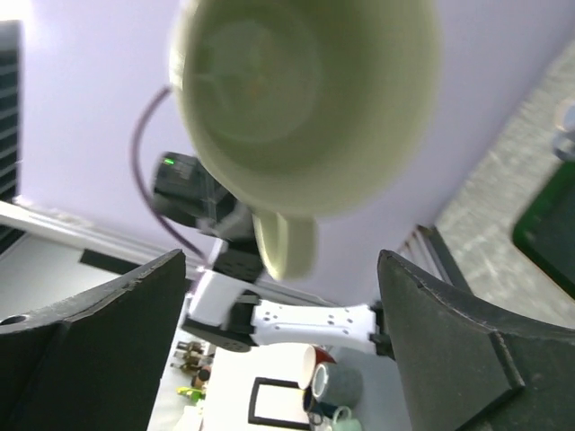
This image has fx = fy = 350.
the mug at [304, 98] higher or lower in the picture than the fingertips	Higher.
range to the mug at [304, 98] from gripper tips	8.1 cm.
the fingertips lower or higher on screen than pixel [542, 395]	Higher.
